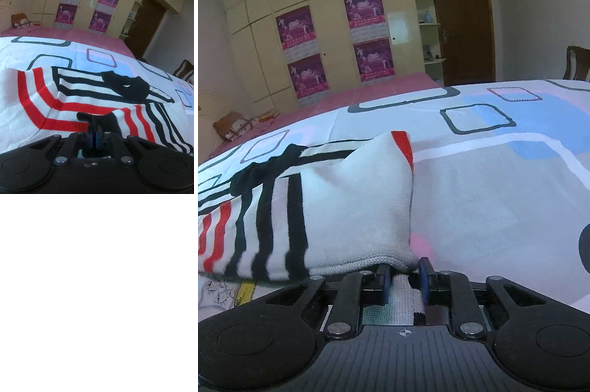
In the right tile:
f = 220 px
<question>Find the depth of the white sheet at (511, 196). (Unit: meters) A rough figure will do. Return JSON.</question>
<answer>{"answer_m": 0.18}</answer>
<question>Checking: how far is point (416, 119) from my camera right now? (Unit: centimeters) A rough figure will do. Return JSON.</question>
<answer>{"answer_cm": 35}</answer>
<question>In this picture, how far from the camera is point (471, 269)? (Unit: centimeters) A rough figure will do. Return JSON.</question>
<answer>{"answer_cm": 14}</answer>
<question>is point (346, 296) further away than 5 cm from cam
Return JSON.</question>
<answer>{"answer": true}</answer>
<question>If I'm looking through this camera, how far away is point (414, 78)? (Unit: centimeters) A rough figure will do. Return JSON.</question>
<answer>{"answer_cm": 166}</answer>
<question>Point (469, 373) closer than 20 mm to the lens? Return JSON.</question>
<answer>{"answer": false}</answer>
